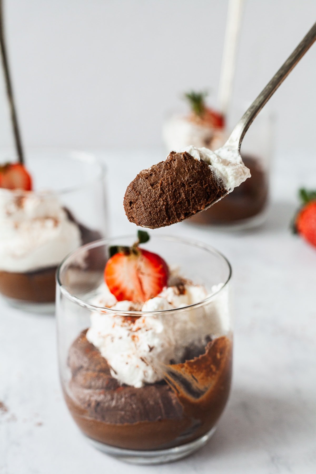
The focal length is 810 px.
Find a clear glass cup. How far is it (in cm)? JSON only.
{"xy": [177, 376], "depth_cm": 34.8}
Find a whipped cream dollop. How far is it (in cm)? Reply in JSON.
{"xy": [156, 330], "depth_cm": 34.3}
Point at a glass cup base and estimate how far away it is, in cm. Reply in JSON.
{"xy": [154, 453], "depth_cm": 36.1}
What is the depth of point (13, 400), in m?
0.418
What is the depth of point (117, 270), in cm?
37.6
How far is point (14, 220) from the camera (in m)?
0.476
